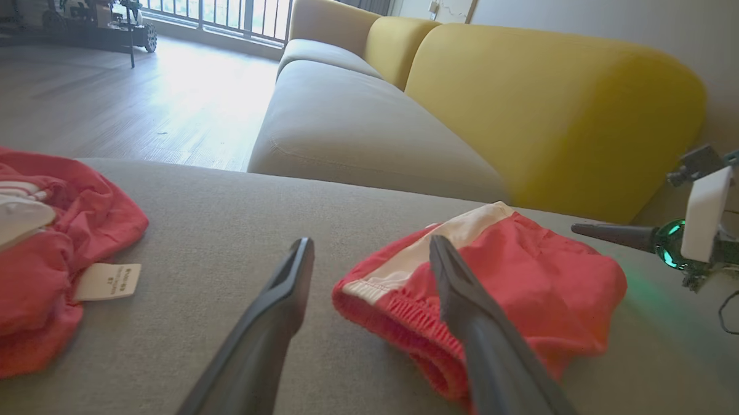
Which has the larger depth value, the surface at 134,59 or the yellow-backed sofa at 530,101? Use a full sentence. When the surface at 134,59 and the yellow-backed sofa at 530,101 are compared by camera distance, the farther is the surface at 134,59.
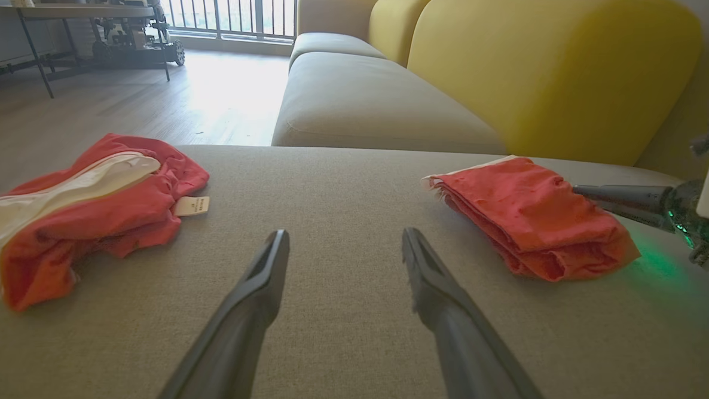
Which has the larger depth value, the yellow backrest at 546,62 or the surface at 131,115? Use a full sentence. When the yellow backrest at 546,62 and the surface at 131,115 are compared by camera distance, the farther is the surface at 131,115.
